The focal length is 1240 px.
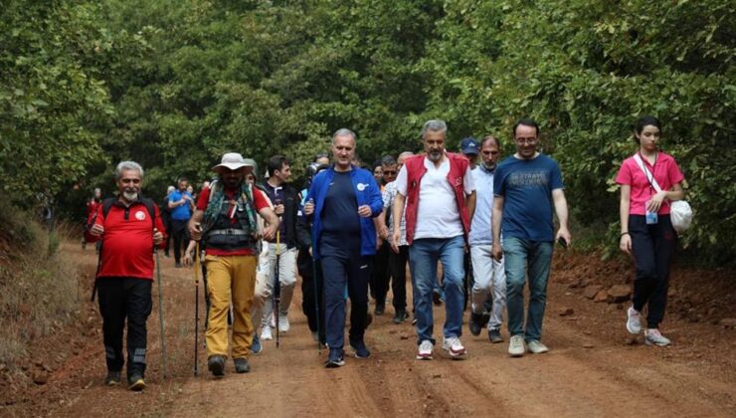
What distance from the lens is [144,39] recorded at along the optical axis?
66.1ft

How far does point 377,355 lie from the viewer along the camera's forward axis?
1185 cm

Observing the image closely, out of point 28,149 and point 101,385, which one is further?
point 28,149

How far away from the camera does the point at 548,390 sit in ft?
30.8

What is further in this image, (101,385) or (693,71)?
(693,71)

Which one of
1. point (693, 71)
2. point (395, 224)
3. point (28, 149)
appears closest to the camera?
point (395, 224)

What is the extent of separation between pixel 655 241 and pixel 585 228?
546 inches

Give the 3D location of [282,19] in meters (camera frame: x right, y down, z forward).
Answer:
(-2.70, -6.02, 39.28)

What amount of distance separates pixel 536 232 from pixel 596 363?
1.32 m

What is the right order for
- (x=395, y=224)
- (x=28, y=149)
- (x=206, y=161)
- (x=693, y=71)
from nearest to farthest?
(x=395, y=224) → (x=693, y=71) → (x=28, y=149) → (x=206, y=161)

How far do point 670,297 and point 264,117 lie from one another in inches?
892

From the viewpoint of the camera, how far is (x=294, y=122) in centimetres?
3700

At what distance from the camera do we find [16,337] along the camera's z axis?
535 inches

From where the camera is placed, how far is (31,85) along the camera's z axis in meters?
13.4

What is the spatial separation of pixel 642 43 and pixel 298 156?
23.7 meters

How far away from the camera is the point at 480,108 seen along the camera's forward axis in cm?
2559

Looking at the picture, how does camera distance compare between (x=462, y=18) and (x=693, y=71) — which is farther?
(x=462, y=18)

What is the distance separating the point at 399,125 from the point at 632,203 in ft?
80.8

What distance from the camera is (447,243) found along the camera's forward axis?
1117cm

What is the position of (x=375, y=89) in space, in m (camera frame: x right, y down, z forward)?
(0.22, -3.56, 36.75)

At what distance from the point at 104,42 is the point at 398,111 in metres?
18.9

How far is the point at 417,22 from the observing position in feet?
117

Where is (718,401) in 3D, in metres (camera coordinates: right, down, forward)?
(2.48, 1.36, 8.75)
